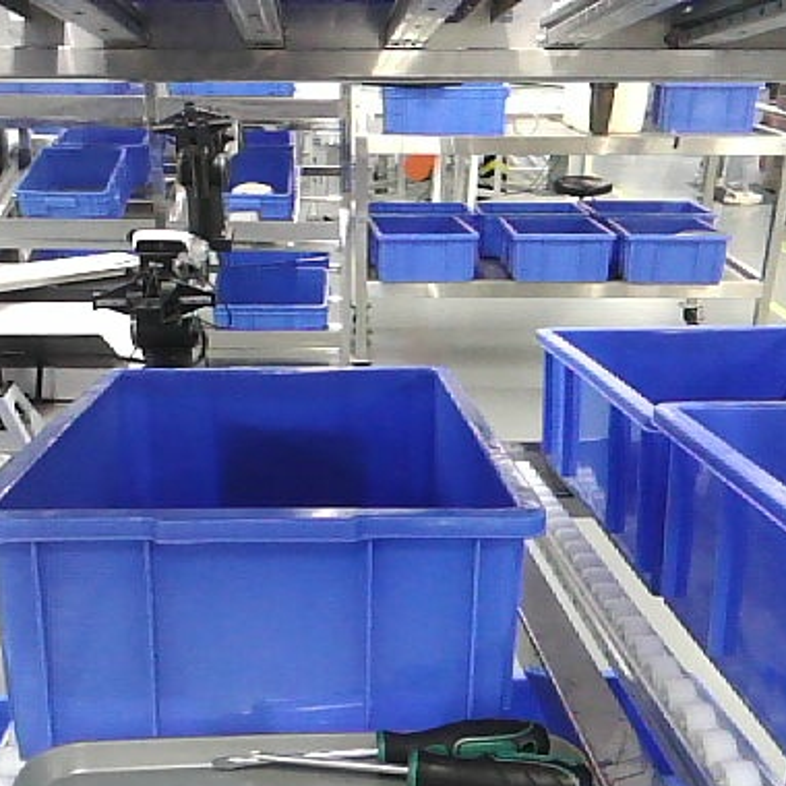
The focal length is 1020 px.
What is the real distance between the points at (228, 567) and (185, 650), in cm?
6.2
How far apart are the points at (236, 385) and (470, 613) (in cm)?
48.1
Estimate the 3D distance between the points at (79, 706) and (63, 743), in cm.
2.6
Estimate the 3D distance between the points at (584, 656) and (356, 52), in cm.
72.2
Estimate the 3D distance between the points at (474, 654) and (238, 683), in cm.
15.2
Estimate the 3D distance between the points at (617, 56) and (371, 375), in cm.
45.4
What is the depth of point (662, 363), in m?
1.300
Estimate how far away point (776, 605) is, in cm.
66.3
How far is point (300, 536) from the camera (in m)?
0.608
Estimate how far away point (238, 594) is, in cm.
63.8
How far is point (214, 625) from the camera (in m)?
0.643
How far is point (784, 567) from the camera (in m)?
0.644
